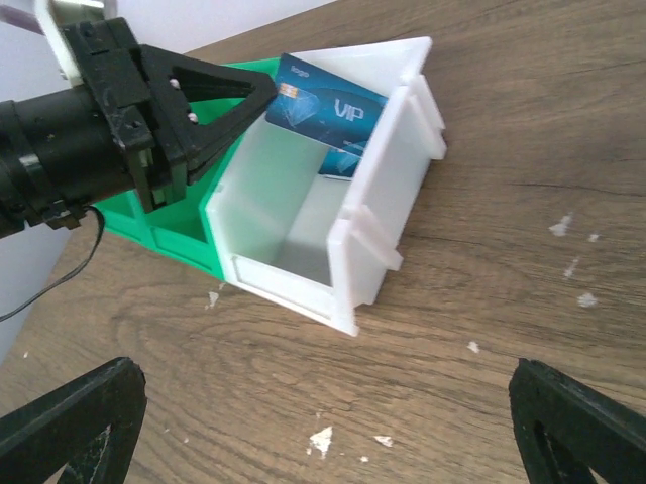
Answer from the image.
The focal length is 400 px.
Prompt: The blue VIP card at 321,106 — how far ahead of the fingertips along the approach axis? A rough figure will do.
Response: ~0.20 meters

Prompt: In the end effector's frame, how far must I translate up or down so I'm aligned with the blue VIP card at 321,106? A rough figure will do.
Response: up: 0.04 meters

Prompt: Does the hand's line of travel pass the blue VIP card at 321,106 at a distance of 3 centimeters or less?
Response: no

